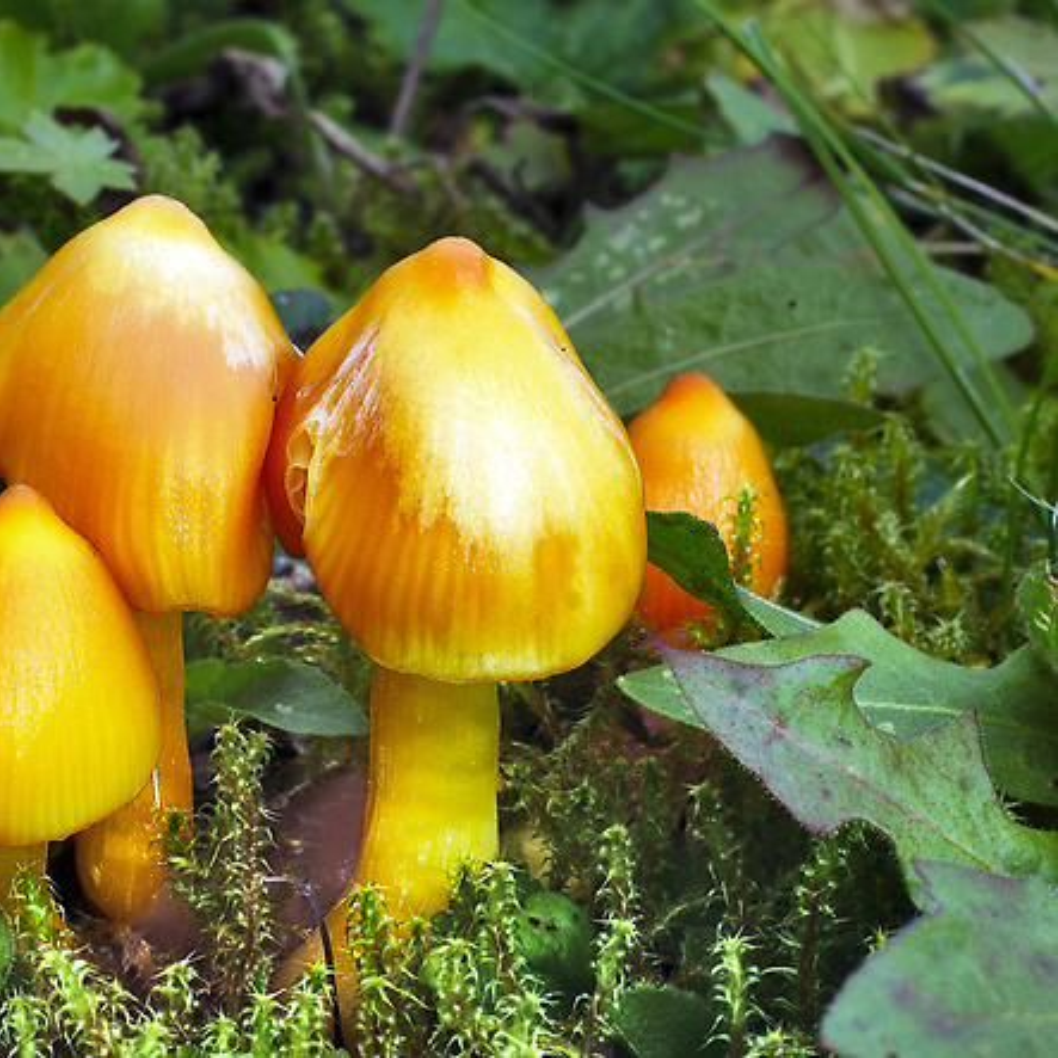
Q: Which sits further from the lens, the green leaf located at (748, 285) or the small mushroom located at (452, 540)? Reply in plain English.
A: Of the pair the small mushroom located at (452, 540) and the green leaf located at (748, 285), the one farther out is the green leaf.
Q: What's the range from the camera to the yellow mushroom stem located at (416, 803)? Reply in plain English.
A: From the viewpoint of this photo, the yellow mushroom stem located at (416, 803) is 152 mm away.
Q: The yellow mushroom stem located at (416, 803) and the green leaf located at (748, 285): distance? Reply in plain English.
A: Straight-line distance, the yellow mushroom stem located at (416, 803) to the green leaf located at (748, 285): 83 mm.
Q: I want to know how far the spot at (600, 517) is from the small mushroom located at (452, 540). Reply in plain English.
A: Between the spot at (600, 517) and the small mushroom located at (452, 540), the distance is 11 mm.
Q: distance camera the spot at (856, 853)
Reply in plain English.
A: The depth of the spot at (856, 853) is 149 mm.
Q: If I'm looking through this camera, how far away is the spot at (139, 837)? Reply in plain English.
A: In this image, the depth of the spot at (139, 837) is roughly 158 mm.
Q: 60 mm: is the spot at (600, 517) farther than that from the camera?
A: yes
